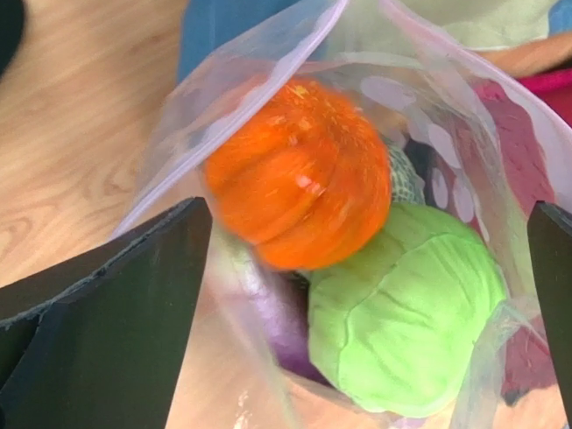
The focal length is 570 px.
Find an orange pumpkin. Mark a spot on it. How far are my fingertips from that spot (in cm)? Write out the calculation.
Where the fingertips would meet: pixel (369, 215), depth: about 14.9 cm
Orange pumpkin: pixel (296, 173), depth: about 20.3 cm
Forward = object depth - fingertip depth = 20.3 - 14.9 = 5.4 cm
Right of the fingertips: about -2.6 cm
Down from the fingertips: about -0.8 cm
Distance = sqrt(forward^2 + right^2 + down^2) = sqrt(5.4^2 + (-2.6)^2 + (-0.8)^2) = 6.0 cm
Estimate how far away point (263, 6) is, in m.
0.314
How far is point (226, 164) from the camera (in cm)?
20.4
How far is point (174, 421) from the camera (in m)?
0.381
